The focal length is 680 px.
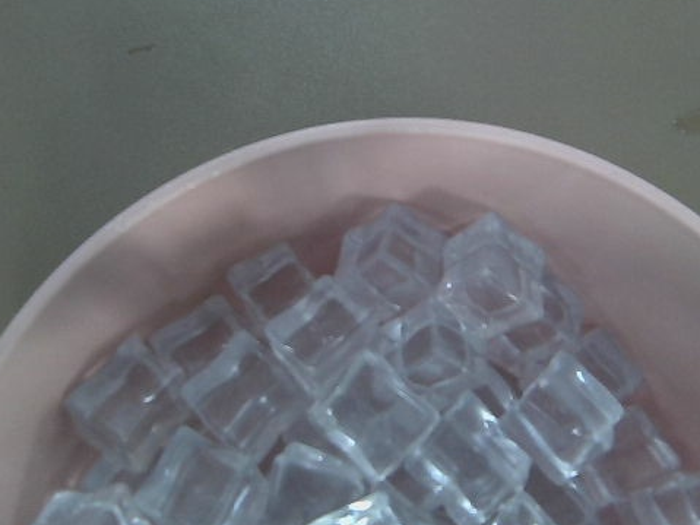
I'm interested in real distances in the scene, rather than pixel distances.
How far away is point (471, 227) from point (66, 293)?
100 millimetres

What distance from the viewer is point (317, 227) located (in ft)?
0.61

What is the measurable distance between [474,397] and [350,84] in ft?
0.43

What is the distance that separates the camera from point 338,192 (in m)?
0.17

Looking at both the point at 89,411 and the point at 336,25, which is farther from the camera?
the point at 336,25

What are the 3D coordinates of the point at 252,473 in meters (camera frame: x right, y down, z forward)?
(-0.024, 0.052, 0.171)

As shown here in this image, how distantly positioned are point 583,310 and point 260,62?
0.15 m

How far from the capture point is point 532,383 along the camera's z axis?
0.18 m

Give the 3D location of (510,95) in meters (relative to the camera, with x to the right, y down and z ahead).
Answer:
(0.061, -0.064, 0.256)

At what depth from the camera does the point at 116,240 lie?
14.3 cm

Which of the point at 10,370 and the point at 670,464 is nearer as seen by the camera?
the point at 10,370

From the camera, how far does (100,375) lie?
0.17 m

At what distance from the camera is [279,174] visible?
6.09 inches

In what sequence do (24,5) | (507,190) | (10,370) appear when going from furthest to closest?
1. (24,5)
2. (507,190)
3. (10,370)

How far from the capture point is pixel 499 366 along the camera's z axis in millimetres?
180

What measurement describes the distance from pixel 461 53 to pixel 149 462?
0.597 ft

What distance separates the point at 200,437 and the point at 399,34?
0.17 metres

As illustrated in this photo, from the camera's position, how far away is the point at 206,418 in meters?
0.17

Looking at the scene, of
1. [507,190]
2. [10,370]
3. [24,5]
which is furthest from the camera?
[24,5]

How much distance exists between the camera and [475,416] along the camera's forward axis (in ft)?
0.58

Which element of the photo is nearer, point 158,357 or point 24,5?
point 158,357

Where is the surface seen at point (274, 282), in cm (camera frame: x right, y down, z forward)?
(-2.1, 0.6, 19.0)
